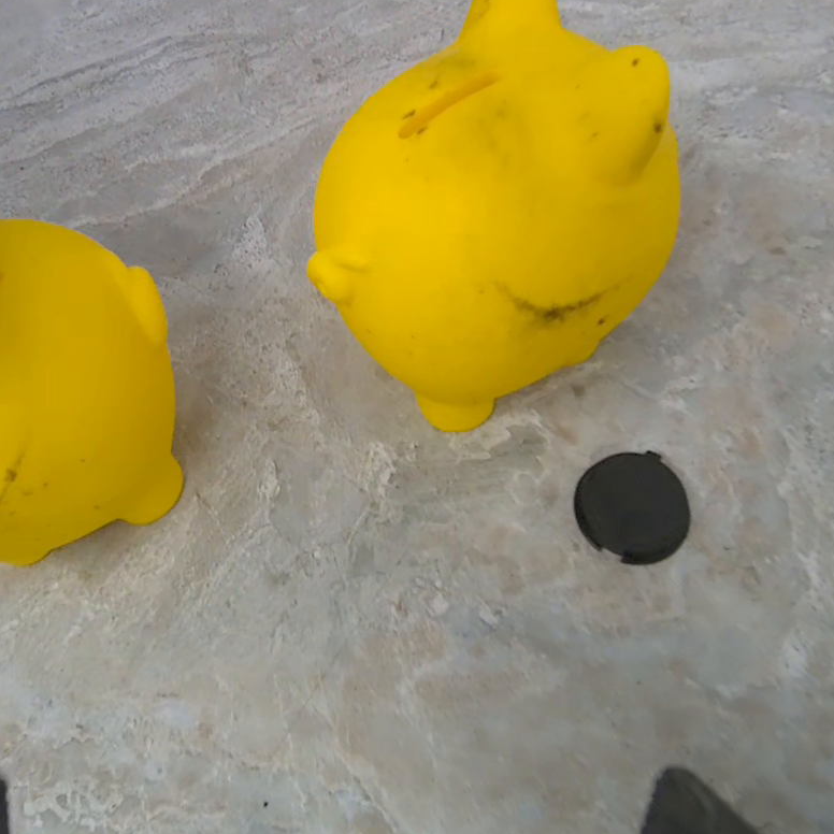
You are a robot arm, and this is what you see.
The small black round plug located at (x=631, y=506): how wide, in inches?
Approx. 1.4 inches

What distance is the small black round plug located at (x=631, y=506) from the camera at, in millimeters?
Approx. 238 millimeters

